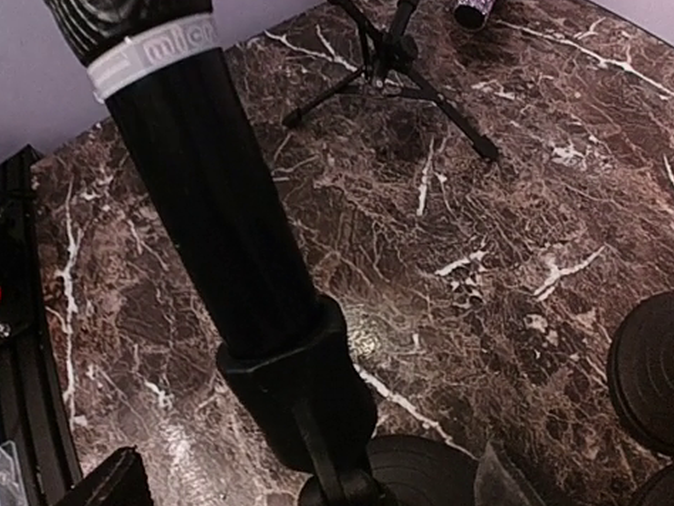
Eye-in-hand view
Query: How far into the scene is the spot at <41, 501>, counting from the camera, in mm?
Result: 288
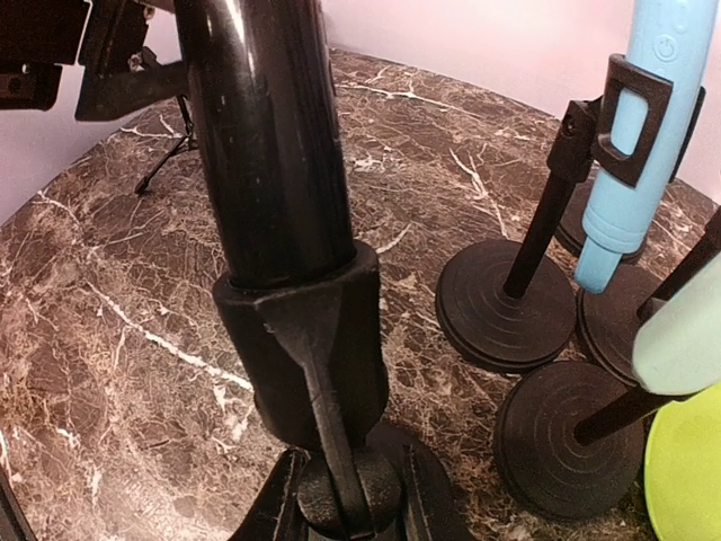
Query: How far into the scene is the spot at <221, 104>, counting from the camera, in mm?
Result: 63
